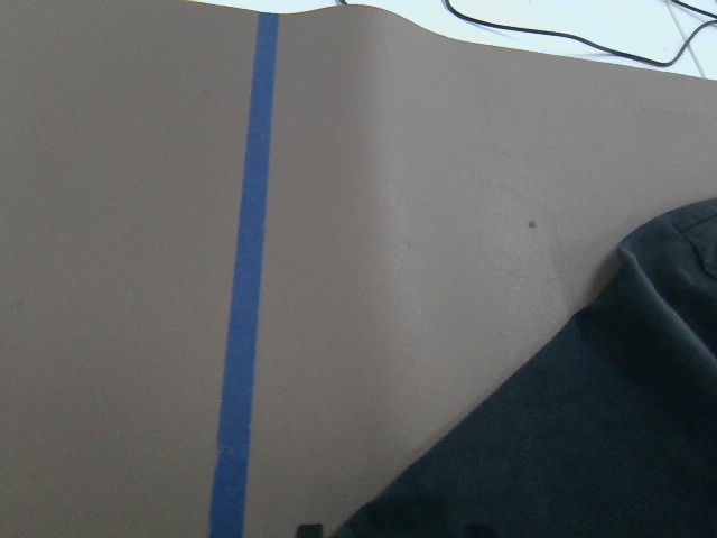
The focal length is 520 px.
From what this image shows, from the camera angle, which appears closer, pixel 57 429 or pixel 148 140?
pixel 57 429

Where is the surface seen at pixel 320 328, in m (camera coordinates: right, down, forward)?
(-0.014, 0.020, 0.187)

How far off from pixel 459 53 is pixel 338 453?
213 millimetres

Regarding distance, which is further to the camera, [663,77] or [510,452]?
[663,77]

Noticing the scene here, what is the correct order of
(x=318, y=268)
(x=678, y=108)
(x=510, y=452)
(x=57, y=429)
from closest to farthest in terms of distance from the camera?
1. (x=57, y=429)
2. (x=510, y=452)
3. (x=318, y=268)
4. (x=678, y=108)

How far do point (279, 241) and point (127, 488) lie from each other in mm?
97

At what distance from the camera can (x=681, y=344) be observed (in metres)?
0.199

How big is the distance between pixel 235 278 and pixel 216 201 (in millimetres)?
35

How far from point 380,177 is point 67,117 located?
130mm

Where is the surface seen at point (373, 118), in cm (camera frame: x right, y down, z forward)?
(0.7, -7.1, 24.0)

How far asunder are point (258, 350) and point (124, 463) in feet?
0.171

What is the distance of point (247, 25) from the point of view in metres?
0.255

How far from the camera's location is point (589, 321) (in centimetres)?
20.9

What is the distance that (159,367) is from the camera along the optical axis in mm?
170

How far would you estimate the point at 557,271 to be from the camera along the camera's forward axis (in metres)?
0.219

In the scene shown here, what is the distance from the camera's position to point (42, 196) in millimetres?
192

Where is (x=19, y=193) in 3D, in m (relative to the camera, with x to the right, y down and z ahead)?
(-0.125, -0.029, 0.191)

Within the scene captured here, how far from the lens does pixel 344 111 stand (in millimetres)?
239

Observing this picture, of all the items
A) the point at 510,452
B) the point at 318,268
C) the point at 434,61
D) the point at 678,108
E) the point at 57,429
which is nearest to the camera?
the point at 57,429

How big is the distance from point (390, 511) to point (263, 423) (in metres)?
0.048

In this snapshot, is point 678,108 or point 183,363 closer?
point 183,363

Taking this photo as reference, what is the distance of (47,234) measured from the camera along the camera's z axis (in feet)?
0.607

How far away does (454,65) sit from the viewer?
27.0cm
